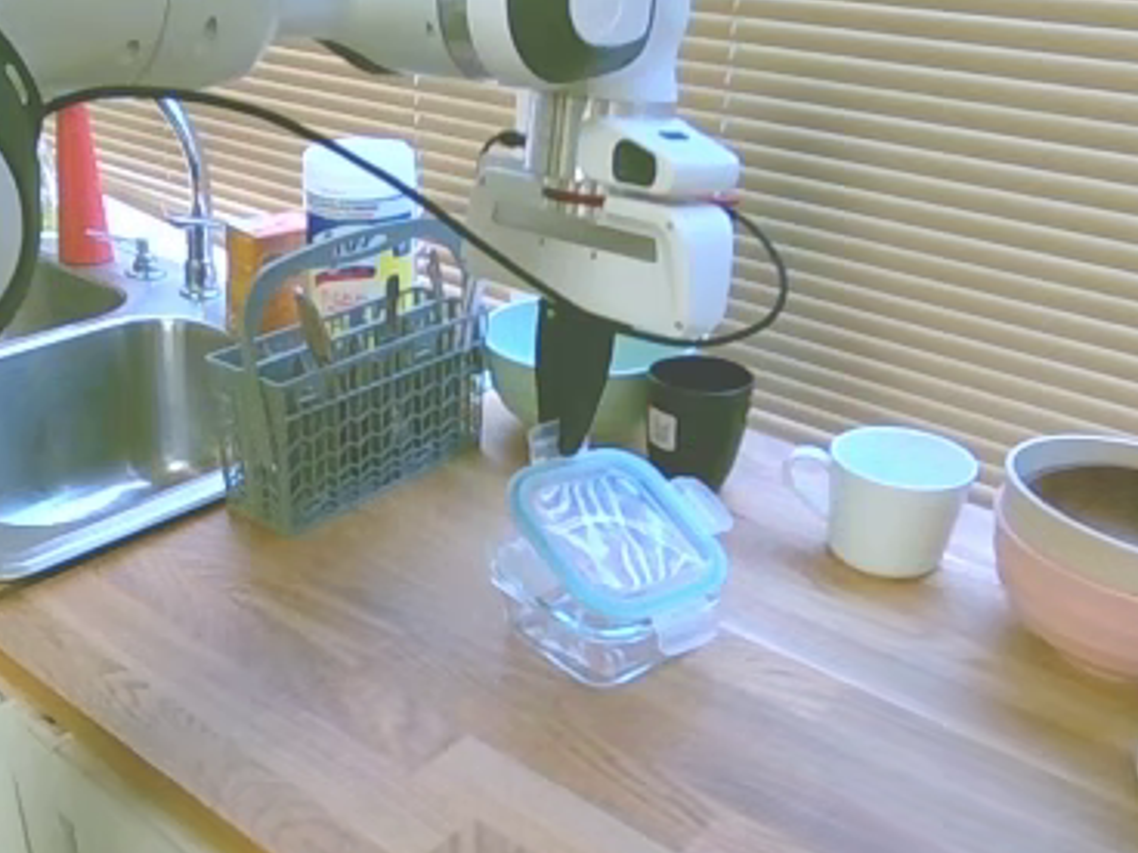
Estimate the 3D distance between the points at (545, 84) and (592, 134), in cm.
6.3
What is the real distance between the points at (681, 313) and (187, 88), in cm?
31.8
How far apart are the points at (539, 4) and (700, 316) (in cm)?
19.3
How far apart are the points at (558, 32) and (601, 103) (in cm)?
8.9
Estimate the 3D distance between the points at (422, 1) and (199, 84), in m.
0.200
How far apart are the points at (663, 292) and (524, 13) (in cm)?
17.5
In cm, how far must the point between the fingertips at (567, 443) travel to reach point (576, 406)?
3.6
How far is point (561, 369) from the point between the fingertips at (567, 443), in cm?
5.3
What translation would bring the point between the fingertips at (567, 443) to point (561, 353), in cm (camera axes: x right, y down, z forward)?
-0.7, -5.6, -2.7
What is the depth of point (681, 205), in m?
0.664
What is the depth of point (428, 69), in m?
0.661
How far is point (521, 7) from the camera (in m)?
0.585
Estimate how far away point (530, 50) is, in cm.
59.9
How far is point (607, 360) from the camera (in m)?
0.767
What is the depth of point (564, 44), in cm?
59.8
